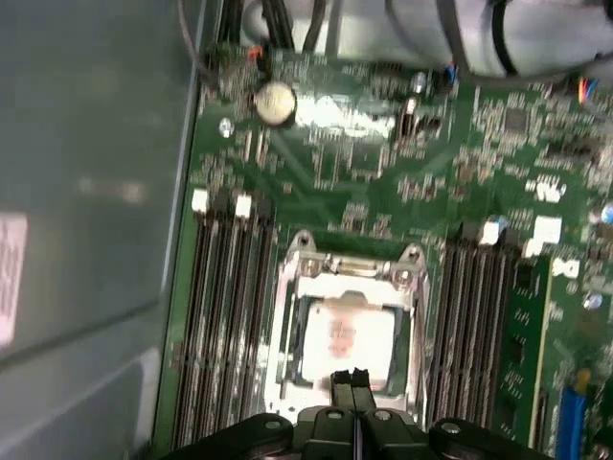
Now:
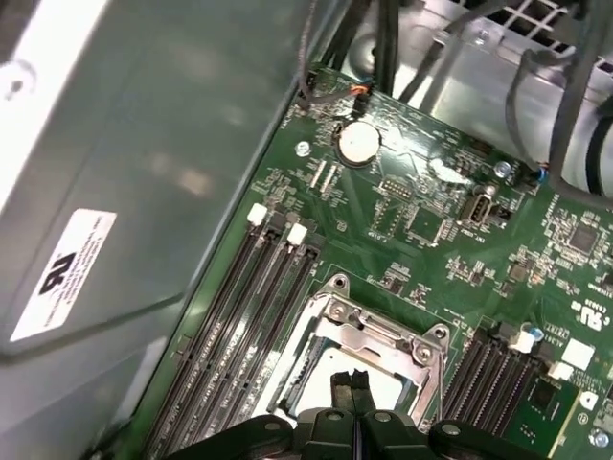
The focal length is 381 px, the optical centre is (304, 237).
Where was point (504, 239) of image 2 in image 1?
[442, 146]
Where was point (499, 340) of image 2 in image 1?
[467, 240]
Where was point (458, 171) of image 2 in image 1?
[378, 98]
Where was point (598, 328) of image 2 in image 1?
[556, 199]
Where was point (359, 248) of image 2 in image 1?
[311, 202]
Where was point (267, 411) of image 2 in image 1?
[277, 386]
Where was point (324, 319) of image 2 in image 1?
[300, 278]
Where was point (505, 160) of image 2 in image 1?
[418, 73]
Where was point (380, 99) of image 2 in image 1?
[281, 56]
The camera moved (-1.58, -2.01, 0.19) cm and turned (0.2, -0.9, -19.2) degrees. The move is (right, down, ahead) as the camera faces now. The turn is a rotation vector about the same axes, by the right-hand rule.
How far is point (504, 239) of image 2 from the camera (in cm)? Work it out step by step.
In image 1: (442, 146)
Lens distortion: small
Corrected for the turn = (442, 146) rotated by (-0.2, 0.9, 19.2) degrees = (471, 199)
Parallax in y = 199 - 239 = -40 px
Pixels from centre = 199 - 237 = -38 px
Depth = (focal length * move down - pixels from centre * move ahead) / parallax = (381 * (-2.01) - (-38) * 0.19) / (-40) = (-765.81 - (-7.22)) / (-40) = -758.59 / (-40) = 19.0 cm
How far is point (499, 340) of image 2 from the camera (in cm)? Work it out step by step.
In image 1: (467, 240)
Lens distortion: small
Corrected for the turn = (467, 240) rotated by (-0.2, 0.9, 19.2) degrees = (464, 296)
Parallax in y = 296 - 340 = -44 px
Pixels from centre = 296 - 237 = 59 px
Depth = (focal length * move down - pixels from centre * move ahead) / parallax = (381 * (-2.01) - 59 * 0.19) / (-44) = (-765.81 - 11.21) / (-44) = -777.02 / (-44) = 17.7 cm
